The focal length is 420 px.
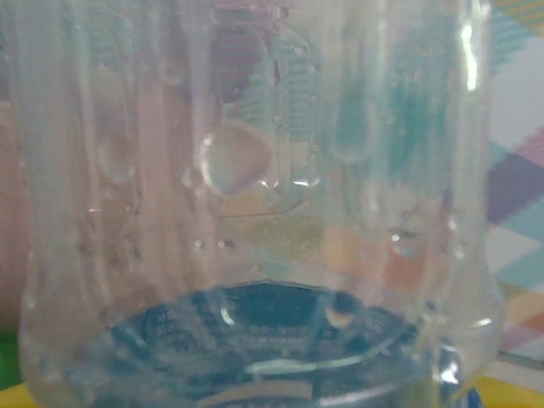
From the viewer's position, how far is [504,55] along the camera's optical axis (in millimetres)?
337

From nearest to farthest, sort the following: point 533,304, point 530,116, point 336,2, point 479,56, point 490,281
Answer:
1. point 336,2
2. point 479,56
3. point 530,116
4. point 490,281
5. point 533,304

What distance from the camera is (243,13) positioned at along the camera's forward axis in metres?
0.296

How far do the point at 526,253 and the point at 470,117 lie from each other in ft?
0.881

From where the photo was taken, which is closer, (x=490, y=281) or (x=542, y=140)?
(x=542, y=140)

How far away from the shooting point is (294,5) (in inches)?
11.70

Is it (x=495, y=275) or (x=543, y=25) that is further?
(x=495, y=275)

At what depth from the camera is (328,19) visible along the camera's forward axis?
0.305 m

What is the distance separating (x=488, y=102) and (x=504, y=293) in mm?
376

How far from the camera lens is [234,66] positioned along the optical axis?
0.312 metres

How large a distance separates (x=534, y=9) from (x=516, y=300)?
19.16 inches

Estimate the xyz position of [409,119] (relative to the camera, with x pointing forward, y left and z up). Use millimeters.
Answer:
(369, -118, 73)

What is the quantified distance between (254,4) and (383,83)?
119 millimetres

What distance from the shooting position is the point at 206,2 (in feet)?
0.953

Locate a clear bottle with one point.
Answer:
(244, 213)

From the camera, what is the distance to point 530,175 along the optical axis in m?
0.439

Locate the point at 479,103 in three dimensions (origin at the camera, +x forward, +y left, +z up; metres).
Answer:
(0.371, -0.180, 0.087)

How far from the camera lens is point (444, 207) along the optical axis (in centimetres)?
44.9
